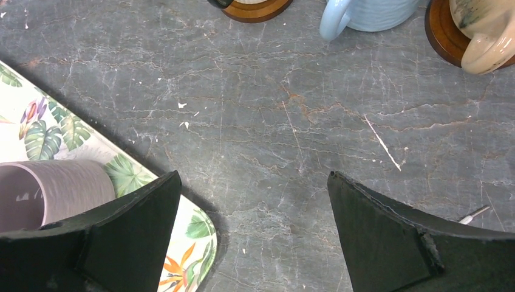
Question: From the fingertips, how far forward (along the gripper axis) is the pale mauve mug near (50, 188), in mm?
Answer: Roughly 37 mm.

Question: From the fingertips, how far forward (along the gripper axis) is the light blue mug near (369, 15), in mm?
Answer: Roughly 180 mm.

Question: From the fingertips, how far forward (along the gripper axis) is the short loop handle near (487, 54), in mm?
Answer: Roughly 100 mm.

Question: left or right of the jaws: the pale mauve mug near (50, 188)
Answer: Left, I think.

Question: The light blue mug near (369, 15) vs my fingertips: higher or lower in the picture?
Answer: The light blue mug near (369, 15) is higher in the picture.

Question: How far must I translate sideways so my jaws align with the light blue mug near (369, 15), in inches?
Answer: It's 4.4 in to the right.

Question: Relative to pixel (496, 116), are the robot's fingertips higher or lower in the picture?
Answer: In the picture, the robot's fingertips appear lower than pixel (496, 116).

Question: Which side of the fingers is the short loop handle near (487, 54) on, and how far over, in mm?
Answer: For the short loop handle near (487, 54): 179 mm to the right.

